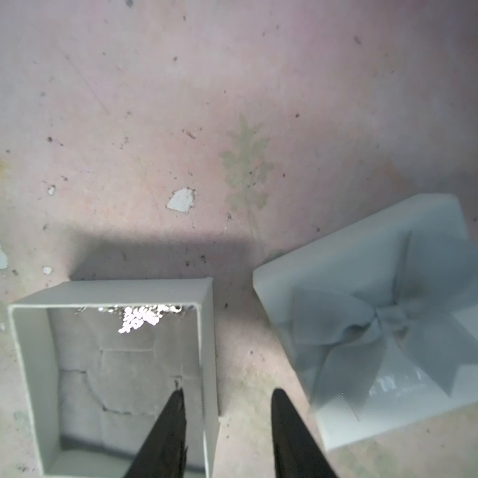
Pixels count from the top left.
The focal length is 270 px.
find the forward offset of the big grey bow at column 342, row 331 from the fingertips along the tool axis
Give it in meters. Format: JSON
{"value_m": 0.01}
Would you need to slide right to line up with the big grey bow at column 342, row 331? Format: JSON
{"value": true}
